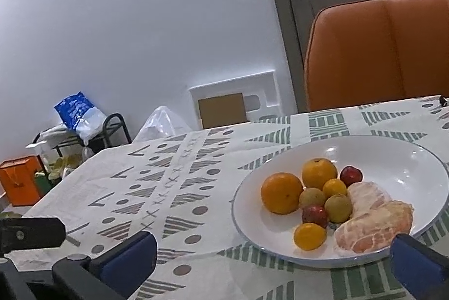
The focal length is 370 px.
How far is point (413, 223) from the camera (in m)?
0.278
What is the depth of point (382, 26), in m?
0.807
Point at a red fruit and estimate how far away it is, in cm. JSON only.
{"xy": [349, 174], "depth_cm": 37.3}
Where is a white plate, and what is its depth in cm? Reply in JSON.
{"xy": [411, 174], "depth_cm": 34.5}
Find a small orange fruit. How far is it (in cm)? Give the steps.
Pixel: (281, 190)
Edges: (275, 213), (286, 173)
Size in pixels = sqrt((286 - 275)^2 + (213 - 173)^2) = 41 px
True size: about 4.2 cm
Depth = focal length * true size / size in pixels = 370 * 4.2 / 41 = 37.9 cm
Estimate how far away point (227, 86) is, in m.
1.826
